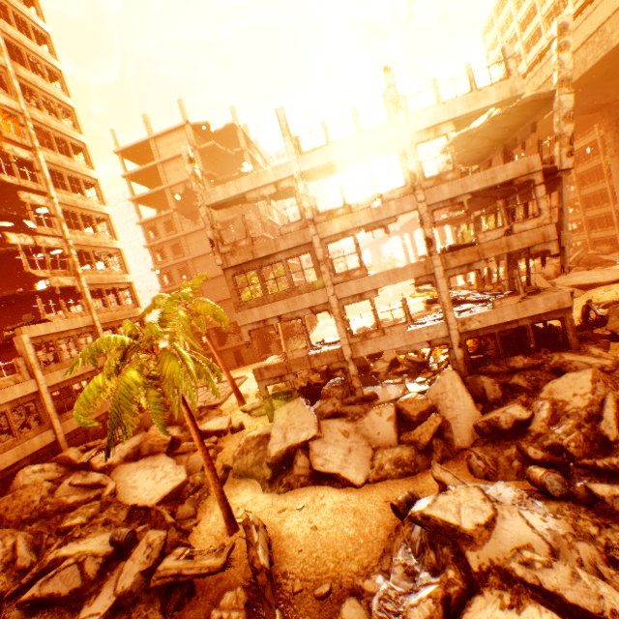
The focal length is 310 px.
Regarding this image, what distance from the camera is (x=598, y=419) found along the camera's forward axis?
9281 millimetres

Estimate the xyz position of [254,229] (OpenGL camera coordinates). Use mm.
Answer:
(-6787, 9910, -38438)

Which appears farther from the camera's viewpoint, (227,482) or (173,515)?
(227,482)

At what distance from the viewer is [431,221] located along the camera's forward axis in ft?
46.1

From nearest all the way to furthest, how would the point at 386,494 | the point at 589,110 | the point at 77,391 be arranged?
the point at 386,494
the point at 589,110
the point at 77,391

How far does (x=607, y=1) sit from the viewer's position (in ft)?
56.2

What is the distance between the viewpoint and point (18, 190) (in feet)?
81.9

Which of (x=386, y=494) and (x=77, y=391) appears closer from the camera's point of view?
(x=386, y=494)

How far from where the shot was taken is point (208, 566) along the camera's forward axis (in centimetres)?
879

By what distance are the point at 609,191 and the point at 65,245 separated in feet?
187

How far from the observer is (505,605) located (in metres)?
5.19

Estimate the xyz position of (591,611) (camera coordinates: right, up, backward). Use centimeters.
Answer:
(423, -454, -465)

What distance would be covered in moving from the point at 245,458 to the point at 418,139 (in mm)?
16781

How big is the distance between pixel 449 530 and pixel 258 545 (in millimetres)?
5205

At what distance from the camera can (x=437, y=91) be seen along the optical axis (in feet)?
44.0

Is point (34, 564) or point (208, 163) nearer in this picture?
point (34, 564)

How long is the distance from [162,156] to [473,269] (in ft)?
131

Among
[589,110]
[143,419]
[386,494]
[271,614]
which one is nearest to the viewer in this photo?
[271,614]

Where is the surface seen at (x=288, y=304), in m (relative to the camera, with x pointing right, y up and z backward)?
(-1.03, 0.26, -15.35)

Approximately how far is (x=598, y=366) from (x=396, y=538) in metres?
10.1

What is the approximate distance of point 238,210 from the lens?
1781 inches

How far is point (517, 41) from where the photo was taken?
4619cm

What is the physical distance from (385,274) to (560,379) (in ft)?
25.1
